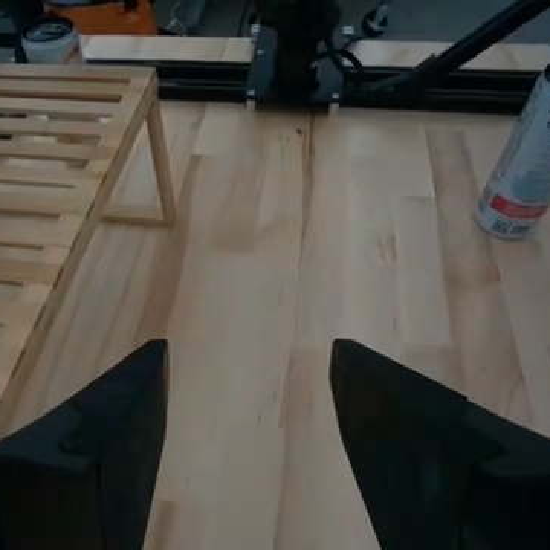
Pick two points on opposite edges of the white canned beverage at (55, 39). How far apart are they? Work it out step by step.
Real span ≈ 5.6 cm
Endpoints: (22, 39), (78, 39)
Span in pixels = 78 - 22 = 56 px
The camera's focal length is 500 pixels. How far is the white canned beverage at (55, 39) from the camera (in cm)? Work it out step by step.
Distance from the camera = focal length × real span / span in pixels = 500 × 5.6 / 56 = 50.0 cm
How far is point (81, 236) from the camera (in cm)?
29.2
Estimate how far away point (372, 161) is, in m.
0.570
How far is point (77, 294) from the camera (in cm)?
47.3
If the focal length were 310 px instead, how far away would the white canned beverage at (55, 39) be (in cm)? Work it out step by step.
Distance from the camera = focal length × real span / span in pixels = 310 × 5.6 / 56 = 31.0 cm
